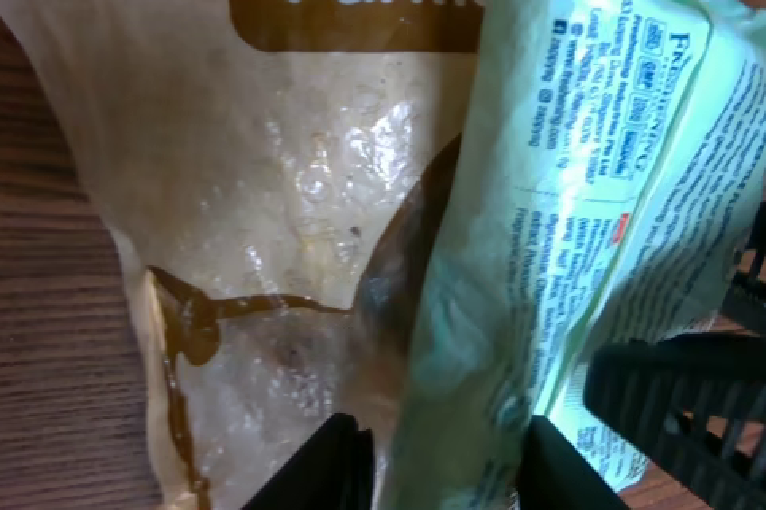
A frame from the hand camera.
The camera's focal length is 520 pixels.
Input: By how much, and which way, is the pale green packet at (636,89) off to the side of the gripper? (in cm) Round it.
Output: right 3 centimeters
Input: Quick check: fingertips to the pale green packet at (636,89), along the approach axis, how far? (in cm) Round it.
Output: about 1 centimeter
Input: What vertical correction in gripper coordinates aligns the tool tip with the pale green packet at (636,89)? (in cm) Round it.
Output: up 6 centimeters
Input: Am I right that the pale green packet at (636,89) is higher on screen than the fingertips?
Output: yes
